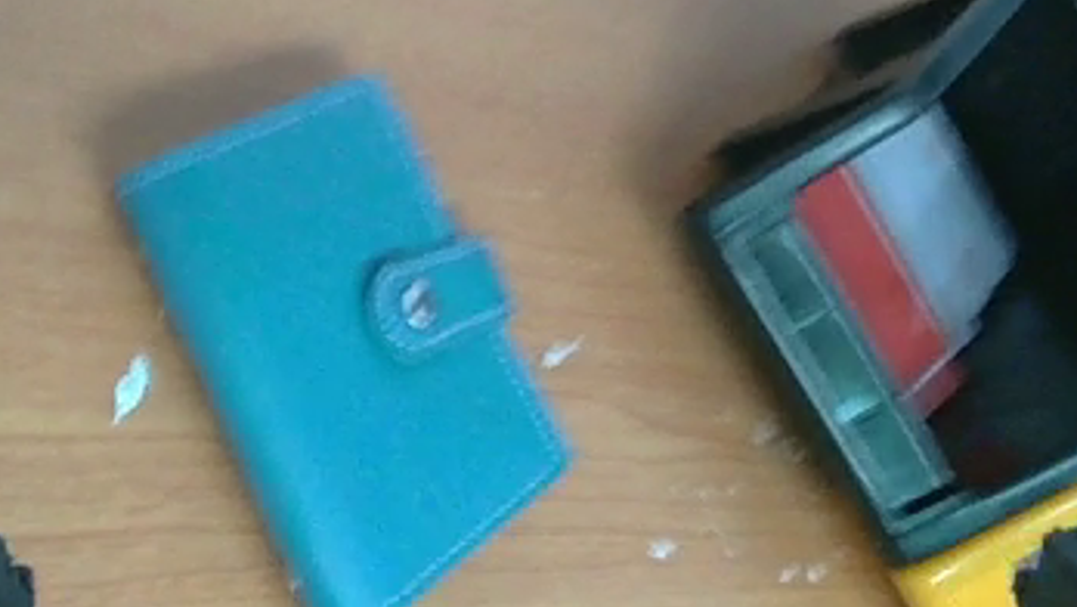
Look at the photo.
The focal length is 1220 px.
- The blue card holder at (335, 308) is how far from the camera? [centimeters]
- 25.7 centimeters.
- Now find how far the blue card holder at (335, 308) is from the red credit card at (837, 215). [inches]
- 7.1 inches.
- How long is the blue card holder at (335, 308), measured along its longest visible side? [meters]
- 0.103 meters.
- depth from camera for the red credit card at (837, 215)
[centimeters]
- 37.3 centimeters.
